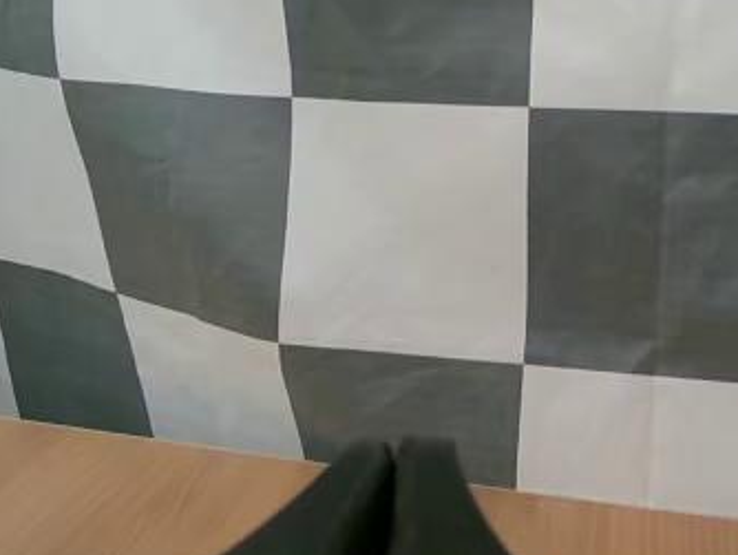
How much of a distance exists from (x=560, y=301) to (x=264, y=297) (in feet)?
0.642

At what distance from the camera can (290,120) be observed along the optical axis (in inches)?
21.27

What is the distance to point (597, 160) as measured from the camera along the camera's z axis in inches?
18.53

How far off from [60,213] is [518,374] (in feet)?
1.165

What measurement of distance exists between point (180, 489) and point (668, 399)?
29.6cm

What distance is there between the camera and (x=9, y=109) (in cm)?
64.5

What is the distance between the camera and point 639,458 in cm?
50.5

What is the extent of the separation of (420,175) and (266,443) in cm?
21.6

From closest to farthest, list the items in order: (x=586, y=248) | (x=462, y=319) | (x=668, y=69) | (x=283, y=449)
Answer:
(x=668, y=69) → (x=586, y=248) → (x=462, y=319) → (x=283, y=449)

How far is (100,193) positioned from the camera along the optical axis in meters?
0.624

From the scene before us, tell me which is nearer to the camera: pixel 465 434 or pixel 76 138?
pixel 465 434

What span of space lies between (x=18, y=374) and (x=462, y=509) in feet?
2.337

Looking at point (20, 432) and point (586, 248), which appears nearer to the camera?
point (586, 248)

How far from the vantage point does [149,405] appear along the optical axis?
26.05 inches

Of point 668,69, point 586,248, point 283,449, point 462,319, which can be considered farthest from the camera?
point 283,449

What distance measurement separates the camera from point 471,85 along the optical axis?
19.22 inches

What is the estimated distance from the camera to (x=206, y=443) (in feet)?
2.068

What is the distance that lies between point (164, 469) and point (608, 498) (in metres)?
0.275

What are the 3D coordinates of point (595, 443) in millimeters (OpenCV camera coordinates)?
(138, 101, 514)

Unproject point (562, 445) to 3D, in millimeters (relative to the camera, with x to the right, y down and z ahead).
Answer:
(119, 104, 522)

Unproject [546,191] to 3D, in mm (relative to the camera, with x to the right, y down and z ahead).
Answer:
(103, -50, 488)

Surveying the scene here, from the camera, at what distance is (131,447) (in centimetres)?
59.3

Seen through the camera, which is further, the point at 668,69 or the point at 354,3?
the point at 354,3
